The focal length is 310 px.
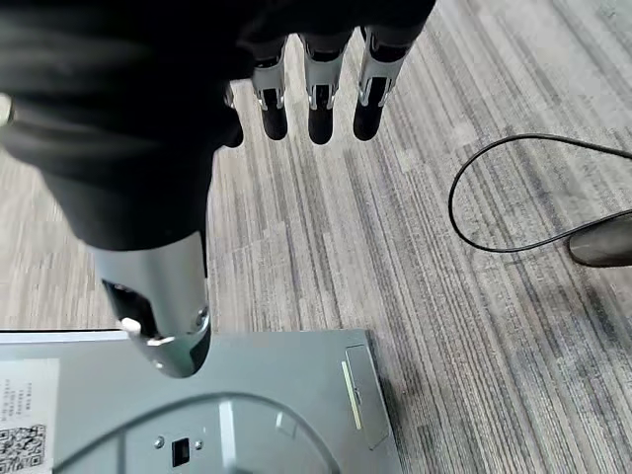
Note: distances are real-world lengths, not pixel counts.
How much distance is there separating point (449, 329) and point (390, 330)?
93 mm

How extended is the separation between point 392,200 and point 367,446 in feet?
1.368

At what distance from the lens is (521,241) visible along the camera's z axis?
48.4 cm

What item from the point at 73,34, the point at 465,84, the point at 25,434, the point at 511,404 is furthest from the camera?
the point at 465,84

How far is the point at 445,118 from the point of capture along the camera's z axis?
0.591 m

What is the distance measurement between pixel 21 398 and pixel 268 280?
0.556m

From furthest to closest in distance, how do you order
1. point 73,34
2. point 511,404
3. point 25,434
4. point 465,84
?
point 465,84 > point 511,404 > point 25,434 > point 73,34

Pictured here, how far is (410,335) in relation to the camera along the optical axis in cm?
52.4

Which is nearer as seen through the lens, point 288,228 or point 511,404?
point 511,404

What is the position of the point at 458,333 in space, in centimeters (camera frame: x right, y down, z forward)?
(24.9, 12.9, 49.2)

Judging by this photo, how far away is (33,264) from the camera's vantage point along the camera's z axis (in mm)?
1321

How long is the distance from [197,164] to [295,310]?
0.623 m

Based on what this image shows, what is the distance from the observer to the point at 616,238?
0.408m

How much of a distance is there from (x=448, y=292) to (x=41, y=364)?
516 millimetres

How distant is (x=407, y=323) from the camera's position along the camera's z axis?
53.2 cm

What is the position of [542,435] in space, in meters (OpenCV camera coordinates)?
(0.326, 0.249, 0.416)

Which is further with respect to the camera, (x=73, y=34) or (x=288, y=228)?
(x=288, y=228)

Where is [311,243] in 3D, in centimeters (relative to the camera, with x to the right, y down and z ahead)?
(2.4, -1.7, 68.0)

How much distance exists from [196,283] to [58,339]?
0.593 feet

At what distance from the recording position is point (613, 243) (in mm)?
410

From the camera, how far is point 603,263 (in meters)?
0.424

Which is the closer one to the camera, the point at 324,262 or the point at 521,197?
the point at 521,197

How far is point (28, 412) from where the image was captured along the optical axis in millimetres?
170
